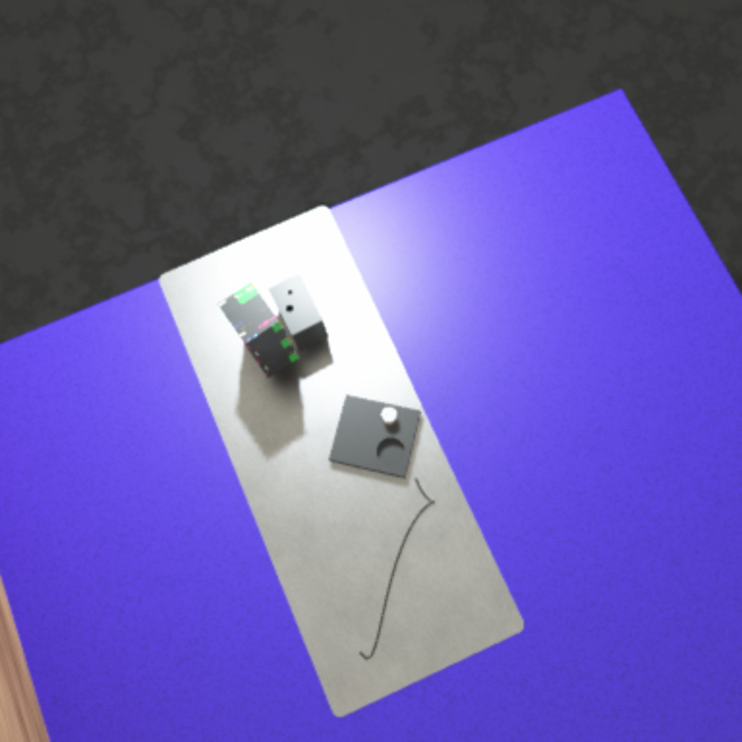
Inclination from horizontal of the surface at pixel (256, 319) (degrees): 1
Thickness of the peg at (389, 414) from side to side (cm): 1.8
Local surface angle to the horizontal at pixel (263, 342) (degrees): 89
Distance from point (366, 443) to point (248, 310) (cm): 23.4
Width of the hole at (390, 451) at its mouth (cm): 3.7
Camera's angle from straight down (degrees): 16
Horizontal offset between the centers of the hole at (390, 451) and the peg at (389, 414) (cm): 4.5
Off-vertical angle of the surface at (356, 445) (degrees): 90
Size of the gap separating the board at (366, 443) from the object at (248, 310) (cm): 8.5
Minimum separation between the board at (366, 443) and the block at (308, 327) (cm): 8.6
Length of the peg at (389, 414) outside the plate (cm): 2.0
